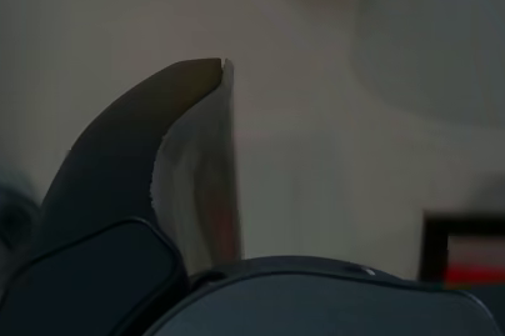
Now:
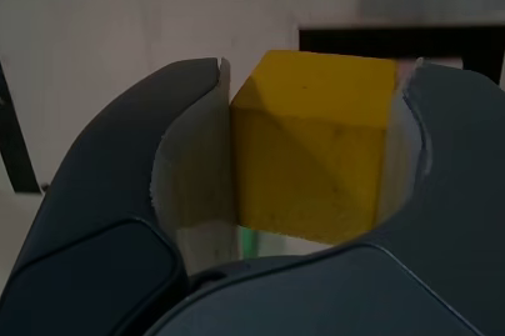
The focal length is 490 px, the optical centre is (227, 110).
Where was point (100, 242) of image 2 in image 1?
on the gripper
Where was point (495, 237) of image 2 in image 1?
on the gripper
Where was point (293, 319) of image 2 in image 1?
on the gripper
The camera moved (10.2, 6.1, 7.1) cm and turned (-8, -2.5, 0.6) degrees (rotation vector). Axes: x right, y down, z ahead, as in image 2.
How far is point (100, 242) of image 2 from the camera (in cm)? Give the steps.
Same point in image 1: it moves with the camera, so can't triangulate
Depth ≈ 7.2 cm
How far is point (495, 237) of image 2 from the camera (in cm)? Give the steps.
Same point in image 1: it moves with the camera, so can't triangulate
Depth ≈ 6.3 cm
